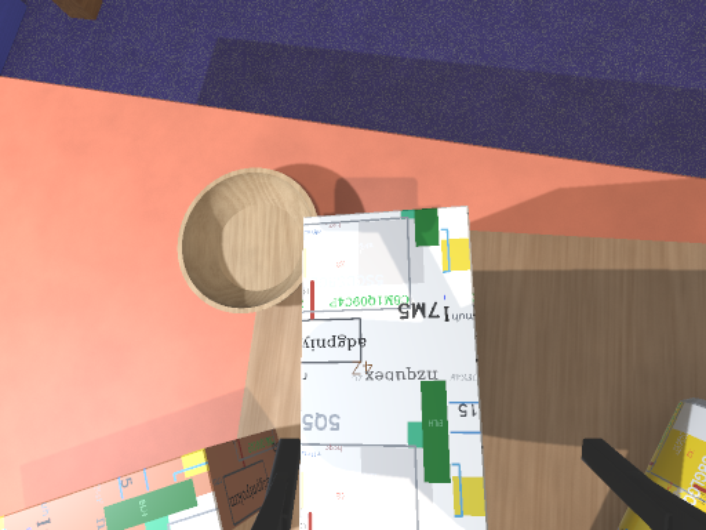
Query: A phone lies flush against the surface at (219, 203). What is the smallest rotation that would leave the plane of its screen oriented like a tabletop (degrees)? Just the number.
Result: 53
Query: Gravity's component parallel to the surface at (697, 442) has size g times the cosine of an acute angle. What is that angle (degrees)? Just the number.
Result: 42
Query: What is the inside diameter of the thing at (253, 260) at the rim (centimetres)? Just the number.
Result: 9.6
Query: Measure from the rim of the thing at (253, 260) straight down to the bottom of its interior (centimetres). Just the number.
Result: 2.3
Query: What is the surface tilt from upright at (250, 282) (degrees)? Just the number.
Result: 89
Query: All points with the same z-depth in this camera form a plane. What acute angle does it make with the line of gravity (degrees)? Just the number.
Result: 73
